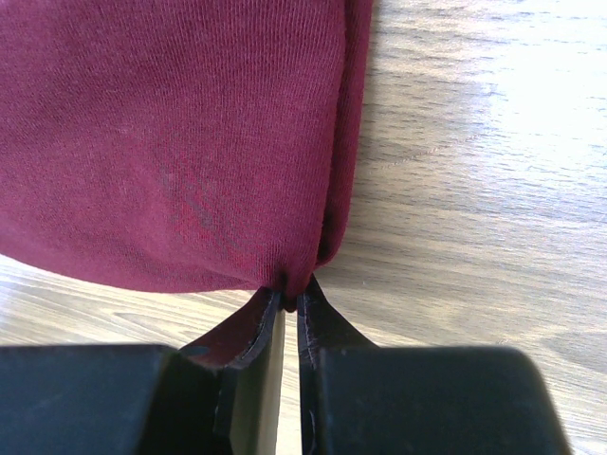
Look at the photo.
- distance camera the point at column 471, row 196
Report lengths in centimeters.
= 10.5
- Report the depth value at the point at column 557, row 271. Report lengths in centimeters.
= 11.4
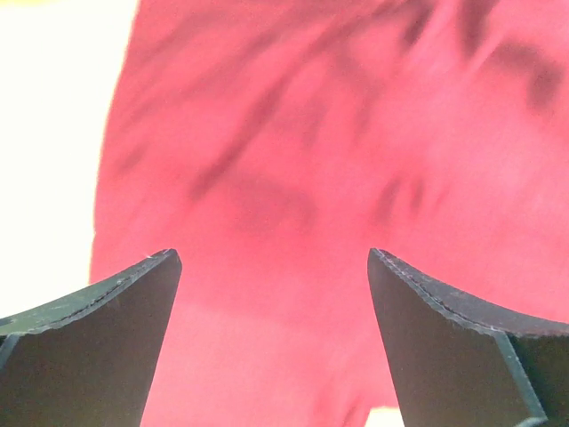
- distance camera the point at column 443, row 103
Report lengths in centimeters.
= 18.3
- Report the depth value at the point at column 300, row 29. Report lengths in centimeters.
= 17.0
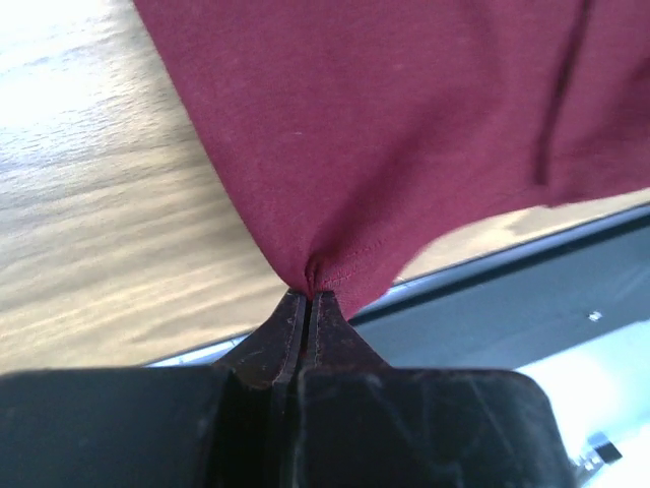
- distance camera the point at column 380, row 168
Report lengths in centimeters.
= 15.0
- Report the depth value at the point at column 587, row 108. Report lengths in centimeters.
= 16.3
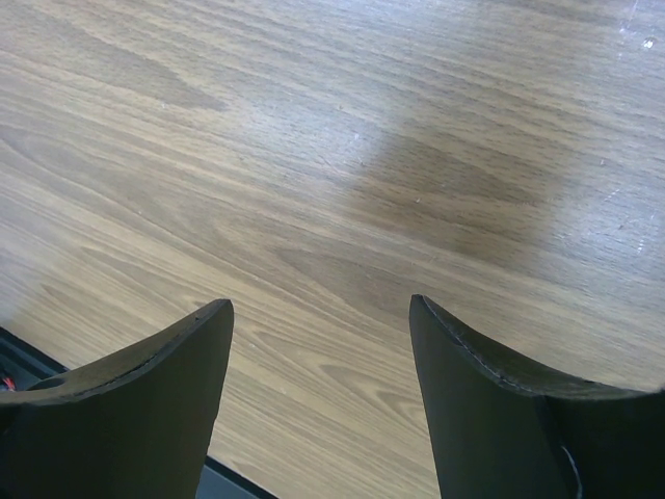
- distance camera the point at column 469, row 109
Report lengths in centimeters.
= 13.8
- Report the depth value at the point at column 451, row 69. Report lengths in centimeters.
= 13.4
